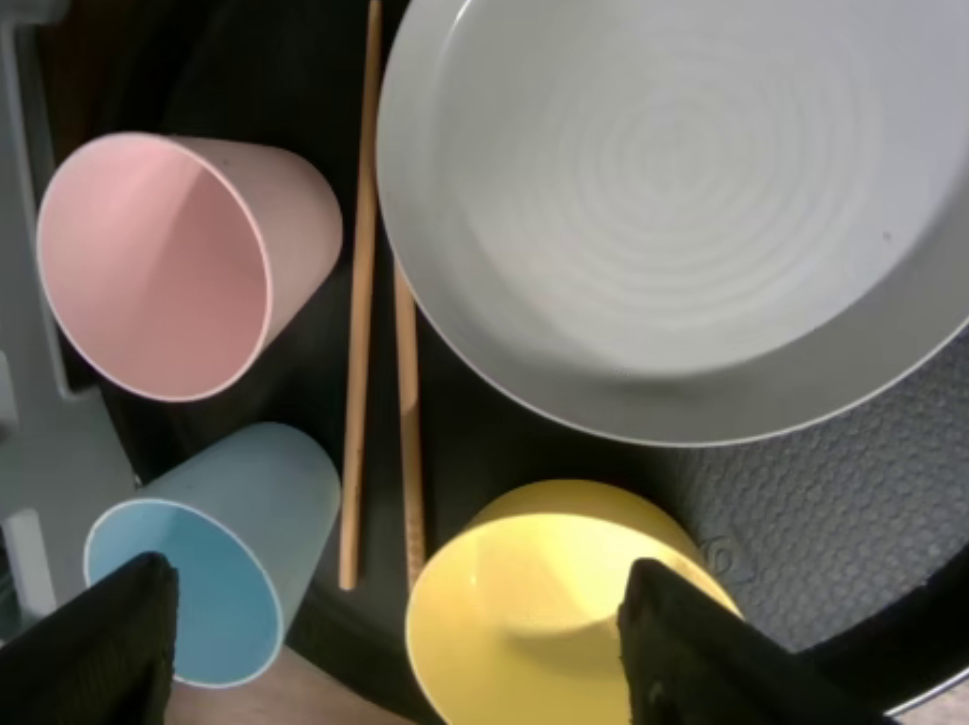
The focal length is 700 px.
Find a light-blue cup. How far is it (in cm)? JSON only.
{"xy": [235, 513], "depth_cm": 22.9}
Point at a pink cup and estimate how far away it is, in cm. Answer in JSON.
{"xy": [188, 222], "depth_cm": 25.8}
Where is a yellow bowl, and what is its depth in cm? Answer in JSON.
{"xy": [513, 637], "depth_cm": 29.4}
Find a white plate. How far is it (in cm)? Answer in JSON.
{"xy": [724, 145], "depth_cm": 21.6}
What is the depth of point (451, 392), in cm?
27.3
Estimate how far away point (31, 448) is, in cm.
27.7
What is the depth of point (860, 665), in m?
0.253
